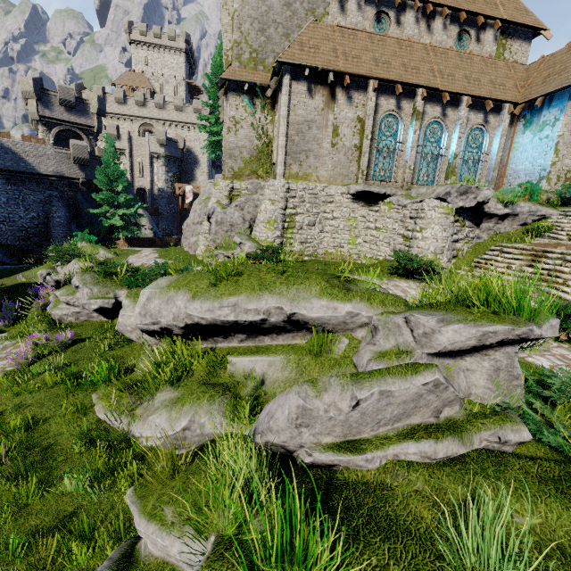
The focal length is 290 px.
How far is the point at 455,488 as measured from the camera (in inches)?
120

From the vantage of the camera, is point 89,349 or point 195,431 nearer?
point 195,431

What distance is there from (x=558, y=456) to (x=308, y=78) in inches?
711

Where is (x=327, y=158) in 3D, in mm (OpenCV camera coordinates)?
(2482, -7445, 16719)

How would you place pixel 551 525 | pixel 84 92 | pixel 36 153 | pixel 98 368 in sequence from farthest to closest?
pixel 84 92, pixel 36 153, pixel 98 368, pixel 551 525

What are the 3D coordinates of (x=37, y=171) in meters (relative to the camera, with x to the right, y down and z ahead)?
(-23.05, -10.55, 26.48)

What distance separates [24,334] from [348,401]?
42.4ft

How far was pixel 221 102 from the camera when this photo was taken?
1966 centimetres

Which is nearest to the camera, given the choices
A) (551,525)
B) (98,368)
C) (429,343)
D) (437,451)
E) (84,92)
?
(551,525)

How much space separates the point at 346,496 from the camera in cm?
322

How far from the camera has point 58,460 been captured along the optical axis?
18.9 ft

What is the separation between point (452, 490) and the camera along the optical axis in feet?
9.94

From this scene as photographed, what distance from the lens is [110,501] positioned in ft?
17.0

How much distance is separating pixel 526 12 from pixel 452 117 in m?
11.1

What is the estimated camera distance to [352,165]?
56.0 feet

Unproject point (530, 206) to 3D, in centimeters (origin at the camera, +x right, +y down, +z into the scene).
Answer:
(1214, -392, 1416)

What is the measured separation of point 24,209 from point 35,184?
2.56 metres

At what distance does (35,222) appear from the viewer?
90.4 ft

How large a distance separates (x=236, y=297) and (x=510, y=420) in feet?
17.2

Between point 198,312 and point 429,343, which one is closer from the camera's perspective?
point 429,343

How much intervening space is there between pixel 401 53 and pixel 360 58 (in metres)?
2.95

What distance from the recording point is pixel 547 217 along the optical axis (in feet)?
48.0

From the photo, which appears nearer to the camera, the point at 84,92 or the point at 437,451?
the point at 437,451
